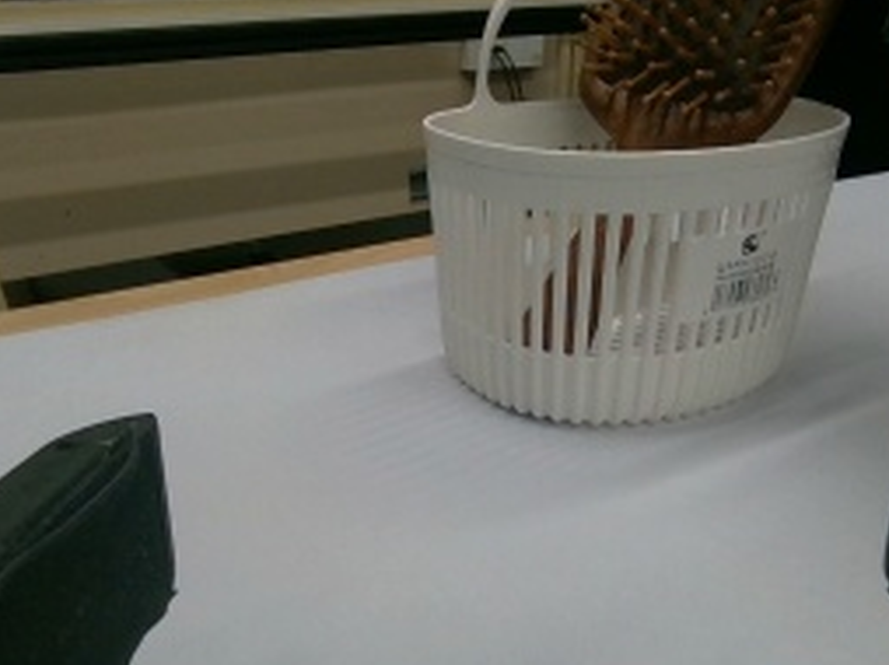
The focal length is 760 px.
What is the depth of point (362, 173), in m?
1.499
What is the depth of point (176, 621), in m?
0.205
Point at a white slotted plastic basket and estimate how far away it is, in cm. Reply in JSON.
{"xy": [694, 218], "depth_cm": 23.9}
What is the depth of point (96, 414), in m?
0.304
